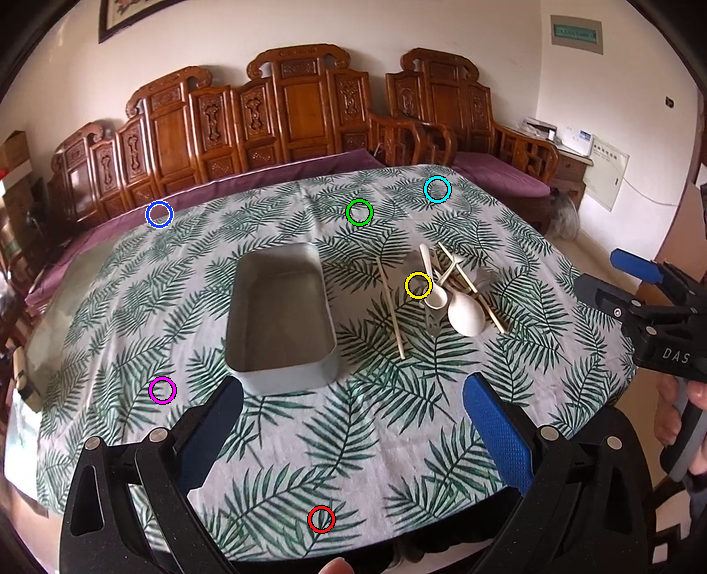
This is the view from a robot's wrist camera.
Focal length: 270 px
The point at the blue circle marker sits 92.8 cm from the camera.
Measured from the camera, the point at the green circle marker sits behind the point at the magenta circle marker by 28.3 cm.
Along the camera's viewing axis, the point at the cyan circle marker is 66.2 cm out.
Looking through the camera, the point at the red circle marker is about 18.8 cm away.
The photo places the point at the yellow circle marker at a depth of 40.2 cm.
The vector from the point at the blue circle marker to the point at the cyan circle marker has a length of 111.4 cm.
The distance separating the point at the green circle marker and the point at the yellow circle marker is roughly 24.7 cm.
